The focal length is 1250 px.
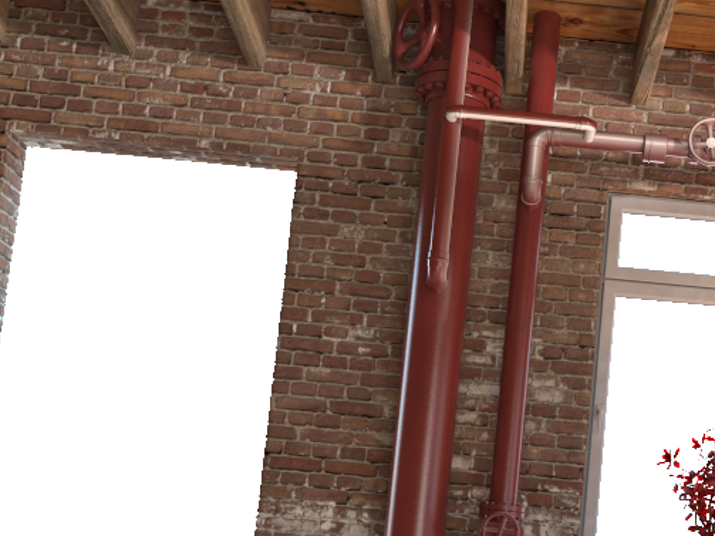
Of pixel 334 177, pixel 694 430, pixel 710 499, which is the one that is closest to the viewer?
pixel 710 499

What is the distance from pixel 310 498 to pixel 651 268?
6.11 ft

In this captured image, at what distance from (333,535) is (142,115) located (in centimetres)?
209

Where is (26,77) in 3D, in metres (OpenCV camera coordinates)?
(-1.47, -0.83, 6.12)

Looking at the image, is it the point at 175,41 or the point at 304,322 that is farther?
the point at 175,41

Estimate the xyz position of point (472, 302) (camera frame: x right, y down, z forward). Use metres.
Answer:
(0.51, 0.15, 5.65)

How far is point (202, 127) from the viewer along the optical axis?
5.98 metres

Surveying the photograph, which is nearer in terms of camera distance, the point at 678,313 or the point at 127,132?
the point at 678,313

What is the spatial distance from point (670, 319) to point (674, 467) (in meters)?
0.68

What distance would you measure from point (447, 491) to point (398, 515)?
23cm

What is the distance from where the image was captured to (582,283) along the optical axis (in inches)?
221

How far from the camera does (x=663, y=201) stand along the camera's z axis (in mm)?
5741

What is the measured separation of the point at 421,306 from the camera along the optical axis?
537 centimetres

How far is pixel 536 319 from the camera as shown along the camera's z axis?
5599mm

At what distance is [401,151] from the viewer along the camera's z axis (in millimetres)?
5856

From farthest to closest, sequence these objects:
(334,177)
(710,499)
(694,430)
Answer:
(334,177) > (694,430) > (710,499)

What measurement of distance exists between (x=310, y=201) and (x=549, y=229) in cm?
108

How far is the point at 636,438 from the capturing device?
5513 millimetres

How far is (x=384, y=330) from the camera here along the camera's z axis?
18.6ft

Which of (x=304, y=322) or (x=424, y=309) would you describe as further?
(x=304, y=322)

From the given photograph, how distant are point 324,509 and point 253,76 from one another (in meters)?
2.00

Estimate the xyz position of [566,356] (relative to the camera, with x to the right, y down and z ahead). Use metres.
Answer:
(0.93, 0.39, 5.55)

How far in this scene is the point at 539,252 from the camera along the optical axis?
215 inches
